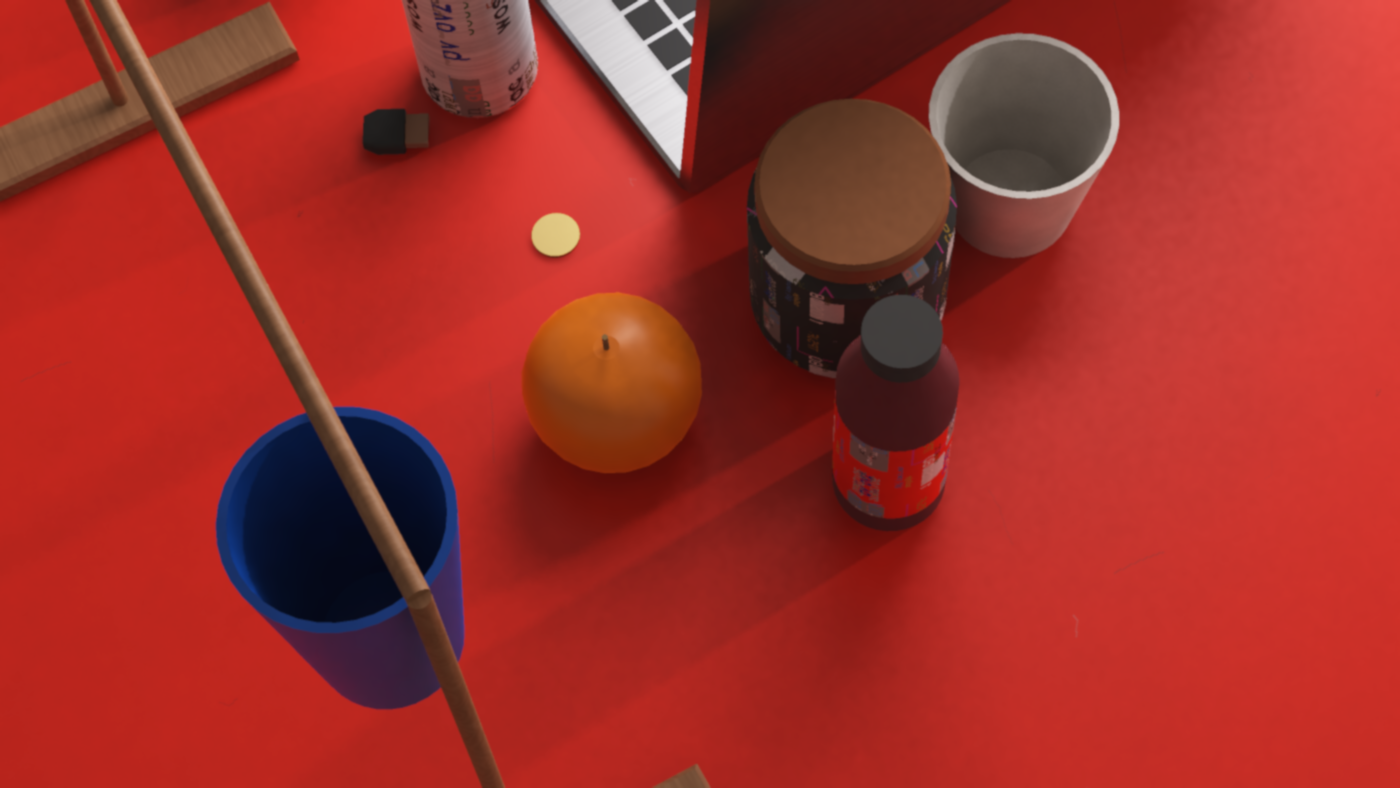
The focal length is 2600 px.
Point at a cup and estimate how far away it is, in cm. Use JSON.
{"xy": [1021, 138], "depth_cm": 114.1}
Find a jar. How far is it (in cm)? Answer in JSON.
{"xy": [845, 226], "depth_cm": 102.4}
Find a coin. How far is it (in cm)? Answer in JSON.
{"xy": [555, 235], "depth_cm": 114.1}
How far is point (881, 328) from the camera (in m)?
0.96
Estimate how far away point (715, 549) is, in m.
1.08
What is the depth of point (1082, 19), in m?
1.18
